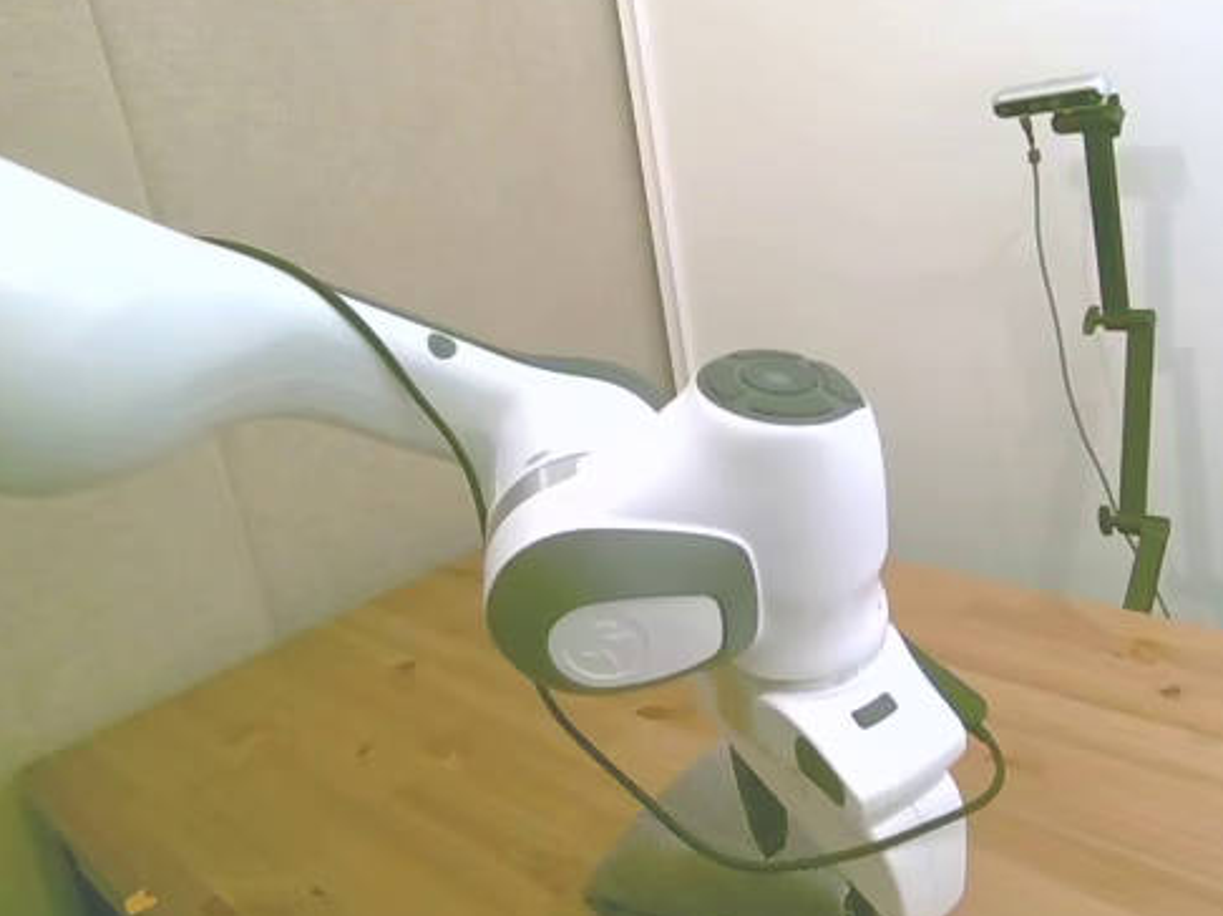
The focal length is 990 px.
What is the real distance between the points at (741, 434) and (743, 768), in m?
0.280
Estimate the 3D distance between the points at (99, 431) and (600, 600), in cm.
18.0
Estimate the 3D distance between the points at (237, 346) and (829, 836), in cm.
35.1
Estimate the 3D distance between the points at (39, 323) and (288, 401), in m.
0.132
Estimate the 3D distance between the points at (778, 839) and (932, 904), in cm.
17.6
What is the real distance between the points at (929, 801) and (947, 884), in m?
0.043
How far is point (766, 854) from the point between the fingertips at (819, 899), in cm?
4.1
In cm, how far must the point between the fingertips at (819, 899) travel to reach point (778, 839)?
4.1
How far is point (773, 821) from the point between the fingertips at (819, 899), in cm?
4.9
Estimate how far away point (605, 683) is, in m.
0.399
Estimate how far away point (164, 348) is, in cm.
33.6
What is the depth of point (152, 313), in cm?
33.1
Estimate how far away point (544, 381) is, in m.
0.482
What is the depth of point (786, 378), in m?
0.406
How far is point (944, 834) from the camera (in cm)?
43.3
